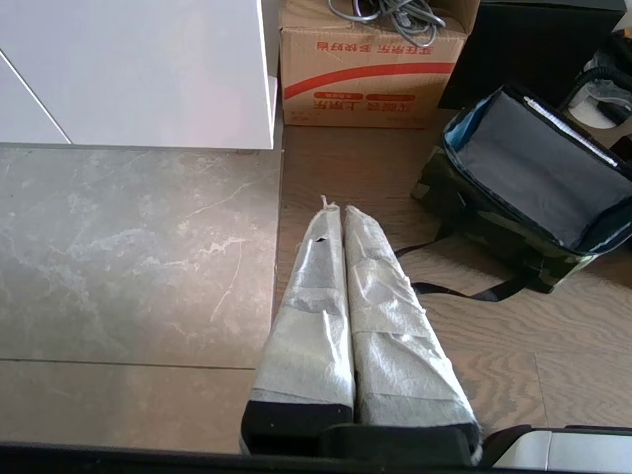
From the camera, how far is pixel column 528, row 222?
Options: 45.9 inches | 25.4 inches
25.4 inches

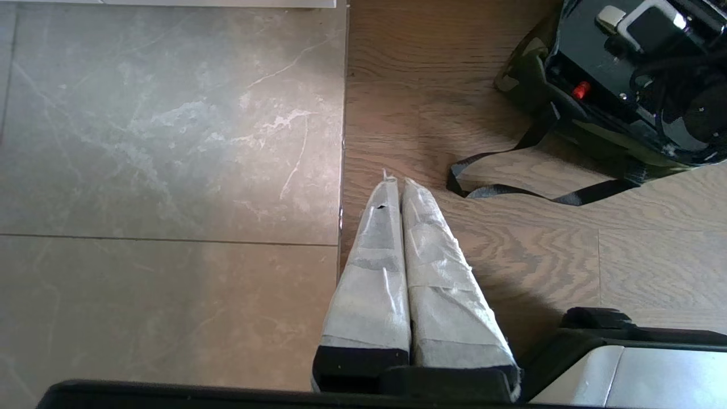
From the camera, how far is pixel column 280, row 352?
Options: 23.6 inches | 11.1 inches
23.6 inches

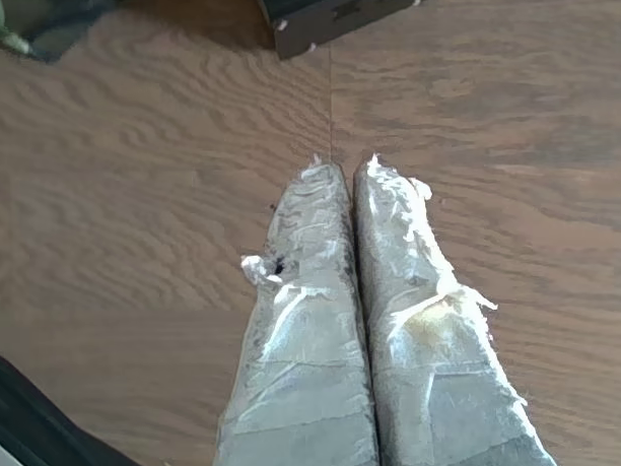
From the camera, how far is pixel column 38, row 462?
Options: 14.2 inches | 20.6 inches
14.2 inches

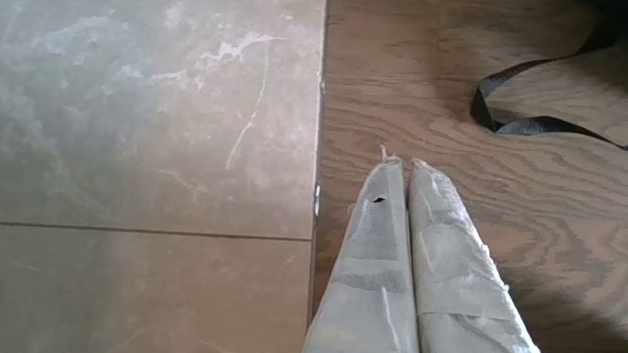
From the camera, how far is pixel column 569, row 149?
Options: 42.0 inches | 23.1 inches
23.1 inches

